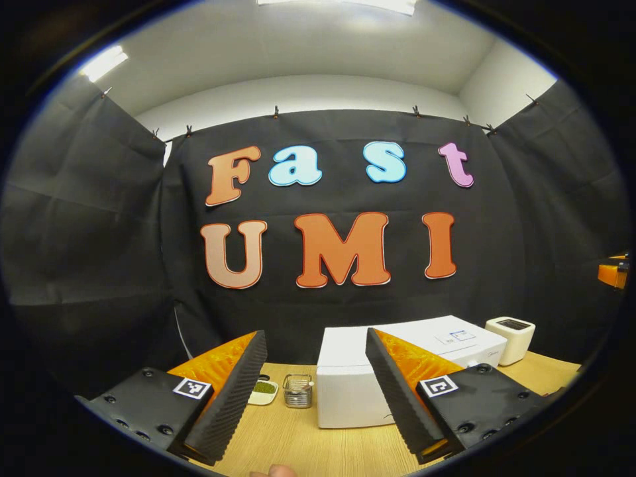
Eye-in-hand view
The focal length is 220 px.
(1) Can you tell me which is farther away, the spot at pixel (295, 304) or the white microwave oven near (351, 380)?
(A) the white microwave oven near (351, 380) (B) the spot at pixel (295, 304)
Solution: (B)
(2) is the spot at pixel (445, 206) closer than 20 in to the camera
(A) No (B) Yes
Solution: (A)
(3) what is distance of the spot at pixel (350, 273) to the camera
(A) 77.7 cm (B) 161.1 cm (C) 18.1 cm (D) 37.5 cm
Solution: (A)
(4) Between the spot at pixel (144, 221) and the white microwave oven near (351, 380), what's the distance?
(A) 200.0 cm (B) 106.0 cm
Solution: (B)
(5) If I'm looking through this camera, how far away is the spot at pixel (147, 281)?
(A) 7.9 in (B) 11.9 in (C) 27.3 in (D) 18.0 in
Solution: (C)
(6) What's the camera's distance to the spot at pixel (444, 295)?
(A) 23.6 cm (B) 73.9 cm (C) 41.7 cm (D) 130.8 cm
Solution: (B)
